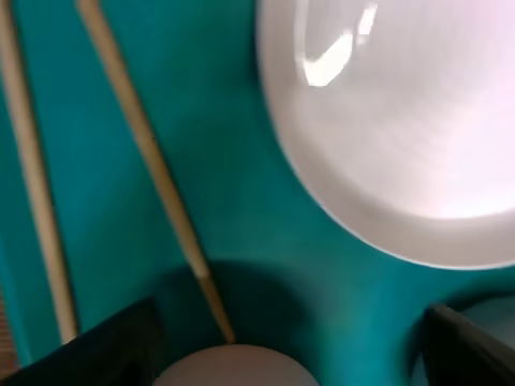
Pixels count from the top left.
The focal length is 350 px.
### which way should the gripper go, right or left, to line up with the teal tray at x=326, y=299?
right

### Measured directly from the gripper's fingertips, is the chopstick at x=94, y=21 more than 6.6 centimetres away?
Yes

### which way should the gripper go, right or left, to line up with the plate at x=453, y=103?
right

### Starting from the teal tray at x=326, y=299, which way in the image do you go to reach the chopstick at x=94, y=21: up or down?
up

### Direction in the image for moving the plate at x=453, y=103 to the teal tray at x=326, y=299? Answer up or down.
down

